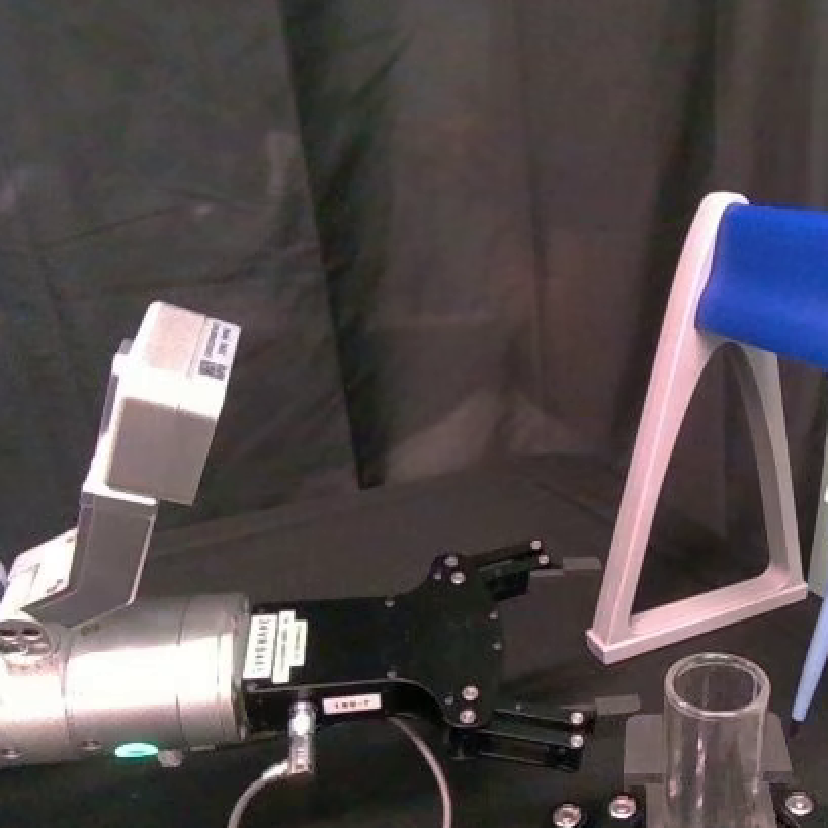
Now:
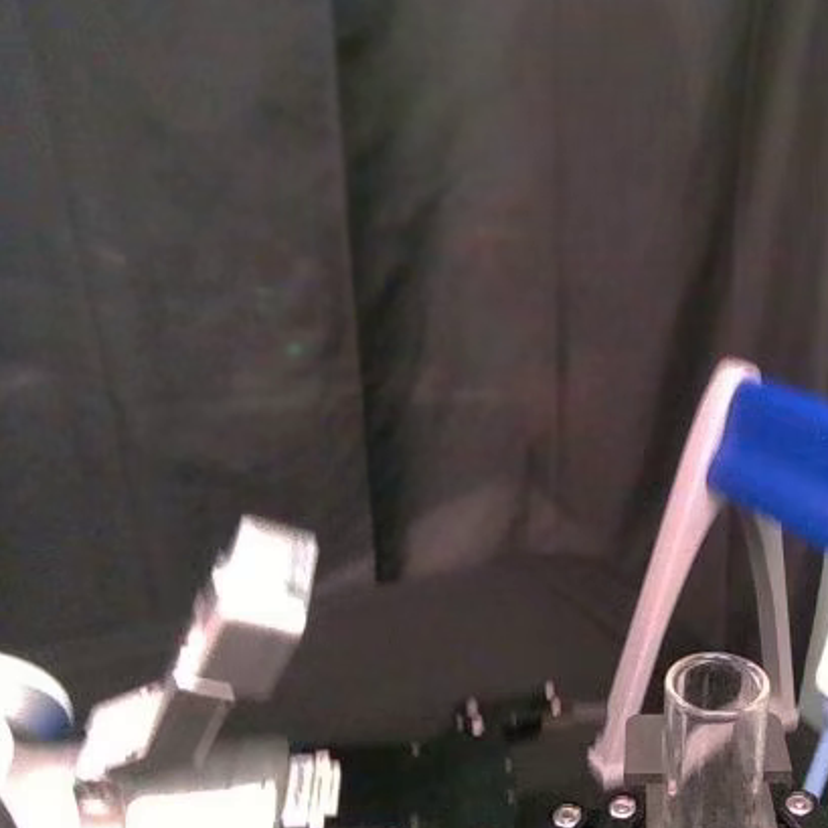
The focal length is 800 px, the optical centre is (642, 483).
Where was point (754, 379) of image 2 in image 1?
[741, 203]
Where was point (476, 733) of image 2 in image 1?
[456, 582]
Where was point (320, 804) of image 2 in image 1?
[286, 656]
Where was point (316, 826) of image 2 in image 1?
[281, 677]
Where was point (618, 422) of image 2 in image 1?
[601, 309]
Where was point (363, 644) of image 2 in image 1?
[345, 547]
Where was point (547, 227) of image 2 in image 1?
[512, 94]
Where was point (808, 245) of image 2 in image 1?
[794, 104]
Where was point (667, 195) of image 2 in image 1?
[639, 53]
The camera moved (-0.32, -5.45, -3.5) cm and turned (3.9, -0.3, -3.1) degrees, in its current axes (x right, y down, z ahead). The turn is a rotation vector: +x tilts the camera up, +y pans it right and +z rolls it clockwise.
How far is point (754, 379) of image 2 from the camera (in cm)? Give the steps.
Same point in image 1: (741, 203)
Lens distortion: small
Without the rotation = (741, 203) rotated by (-3.9, 0.3, 3.1) degrees = (756, 268)
Shift in y = 268 - 379 = -111 px
Pixels from centre = 268 - 483 = -215 px
Depth = (focal length · move down - pixels from centre · move ahead) / shift = (800 · (-5.45) - (-215) · (-3.5)) / (-111) = (-4360 - 752.5) / (-111) = -5112.5 / (-111) = 46.1 cm
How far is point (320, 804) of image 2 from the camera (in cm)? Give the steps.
Same point in image 1: (286, 656)
Lens distortion: small
Without the rotation = (286, 656) rotated by (-3.9, 0.3, 3.1) degrees = (275, 694)
Shift in y = 694 - 804 = -110 px
Pixels from centre = 694 - 483 = 211 px
Depth = (focal length · move down - pixels from centre · move ahead) / shift = (800 · (-5.45) - 211 · (-3.5)) / (-110) = (-4360 - (-738.5)) / (-110) = -3621.5 / (-110) = 32.9 cm
